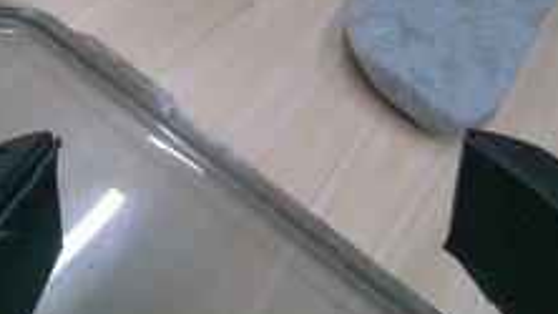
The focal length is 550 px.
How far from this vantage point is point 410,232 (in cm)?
18.3

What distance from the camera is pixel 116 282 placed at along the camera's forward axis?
140mm

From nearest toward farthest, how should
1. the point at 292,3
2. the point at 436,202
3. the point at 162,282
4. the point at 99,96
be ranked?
the point at 162,282
the point at 99,96
the point at 436,202
the point at 292,3

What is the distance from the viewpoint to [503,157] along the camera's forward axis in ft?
0.297

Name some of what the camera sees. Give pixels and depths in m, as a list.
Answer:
- tray (169, 114): 0.171 m

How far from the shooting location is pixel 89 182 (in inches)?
5.96

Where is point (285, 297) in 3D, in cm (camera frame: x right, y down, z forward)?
(0.1, 3.9, 15.5)

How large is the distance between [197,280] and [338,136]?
7.4cm

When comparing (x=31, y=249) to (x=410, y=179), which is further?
(x=410, y=179)

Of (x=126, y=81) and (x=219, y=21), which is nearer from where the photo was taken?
(x=126, y=81)

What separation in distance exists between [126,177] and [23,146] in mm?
69

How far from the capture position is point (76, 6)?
0.183m

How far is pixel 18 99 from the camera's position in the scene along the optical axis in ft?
0.512

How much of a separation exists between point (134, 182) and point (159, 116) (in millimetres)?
25

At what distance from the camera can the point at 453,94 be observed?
0.207 metres

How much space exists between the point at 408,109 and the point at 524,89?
68 millimetres

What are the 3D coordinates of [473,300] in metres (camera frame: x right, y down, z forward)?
(0.058, 0.044, 0.178)

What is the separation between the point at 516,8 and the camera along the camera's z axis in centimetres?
25.8
